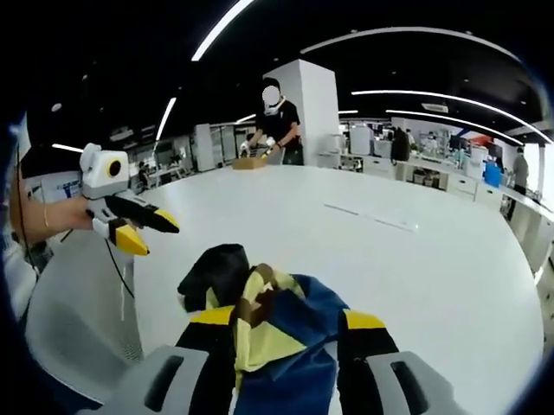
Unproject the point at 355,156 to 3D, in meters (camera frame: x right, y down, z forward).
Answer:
(0.985, -0.944, 2.290)

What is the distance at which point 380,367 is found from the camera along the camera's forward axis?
0.147 feet

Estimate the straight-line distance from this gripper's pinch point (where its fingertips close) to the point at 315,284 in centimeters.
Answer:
7.2

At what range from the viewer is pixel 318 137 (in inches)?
112.67

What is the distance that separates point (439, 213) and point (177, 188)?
1536mm

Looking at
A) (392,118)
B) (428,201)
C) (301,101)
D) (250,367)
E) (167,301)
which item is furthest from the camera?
(392,118)

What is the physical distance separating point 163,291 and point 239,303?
0.219m

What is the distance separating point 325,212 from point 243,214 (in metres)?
0.250

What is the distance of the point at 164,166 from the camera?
466.8 centimetres

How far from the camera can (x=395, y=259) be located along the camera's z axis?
299 millimetres

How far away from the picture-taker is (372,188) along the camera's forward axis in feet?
2.361

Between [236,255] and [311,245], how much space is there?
188 mm

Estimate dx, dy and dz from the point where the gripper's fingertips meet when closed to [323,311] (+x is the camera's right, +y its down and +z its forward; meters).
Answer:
(0.026, 0.028, 0.030)

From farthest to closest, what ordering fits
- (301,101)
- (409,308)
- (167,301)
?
(301,101)
(167,301)
(409,308)

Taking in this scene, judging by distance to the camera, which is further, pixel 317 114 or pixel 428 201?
pixel 317 114

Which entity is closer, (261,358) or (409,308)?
(261,358)

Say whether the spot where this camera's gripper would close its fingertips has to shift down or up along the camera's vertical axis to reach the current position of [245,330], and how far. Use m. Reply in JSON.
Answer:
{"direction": "down", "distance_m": 0.037}

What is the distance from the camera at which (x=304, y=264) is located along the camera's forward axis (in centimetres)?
32.1

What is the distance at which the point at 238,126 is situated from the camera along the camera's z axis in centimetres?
537.7

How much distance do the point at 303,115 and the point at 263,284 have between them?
9.968ft

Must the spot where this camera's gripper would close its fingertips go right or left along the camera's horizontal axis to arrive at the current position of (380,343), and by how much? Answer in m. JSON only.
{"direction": "right", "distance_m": 0.031}

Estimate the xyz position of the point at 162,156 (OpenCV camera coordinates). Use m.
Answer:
(-3.895, -2.149, 4.637)

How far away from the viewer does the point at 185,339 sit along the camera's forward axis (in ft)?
0.207

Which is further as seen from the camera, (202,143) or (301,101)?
(202,143)

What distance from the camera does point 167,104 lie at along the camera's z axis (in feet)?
10.454

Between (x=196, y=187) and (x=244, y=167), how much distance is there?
0.515 metres

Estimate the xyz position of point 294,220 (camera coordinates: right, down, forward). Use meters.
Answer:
(0.029, -0.011, 0.499)
